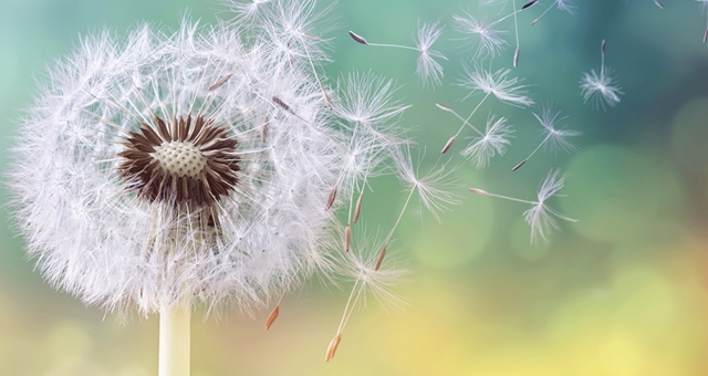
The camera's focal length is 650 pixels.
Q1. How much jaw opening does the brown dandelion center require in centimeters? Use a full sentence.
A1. A grasp on the brown dandelion center requires a jaw opening of about 1.5 cm.

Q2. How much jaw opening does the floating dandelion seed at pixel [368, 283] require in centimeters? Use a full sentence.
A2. The physical width of the floating dandelion seed at pixel [368, 283] comes out to 1.0 cm.

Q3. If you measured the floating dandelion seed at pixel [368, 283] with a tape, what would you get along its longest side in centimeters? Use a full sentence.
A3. Taking its longest dimension, the floating dandelion seed at pixel [368, 283] measures about 1.9 cm.

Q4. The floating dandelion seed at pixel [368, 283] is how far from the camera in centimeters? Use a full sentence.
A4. The floating dandelion seed at pixel [368, 283] has a depth from the camera of 9.5 cm.

